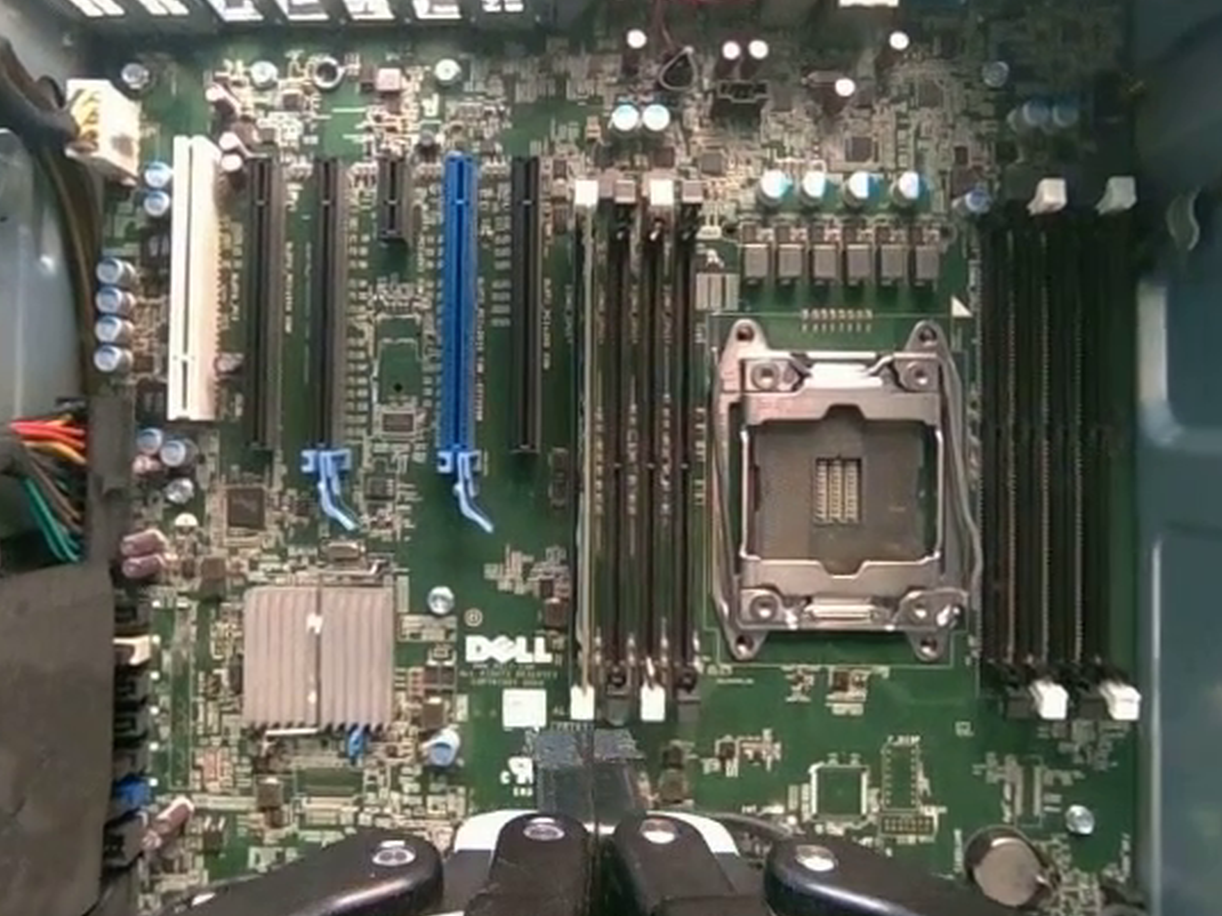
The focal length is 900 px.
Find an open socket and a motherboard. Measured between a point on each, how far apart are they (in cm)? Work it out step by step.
Open socket: pixel (832, 487), depth ≈ 27.5 cm
Motherboard: pixel (382, 770), depth ≈ 27.8 cm
Difference in the image plane ≈ 16.4 cm
Depth difference = 27.8 - 27.5 = 0.3 cm
Straight-line distance = √(difference in the image plane² + depth difference²) = √(16.4² + 0.3²) = 16.4 cm
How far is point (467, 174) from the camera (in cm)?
27.3
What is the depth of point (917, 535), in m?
0.27
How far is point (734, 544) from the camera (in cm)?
27.4
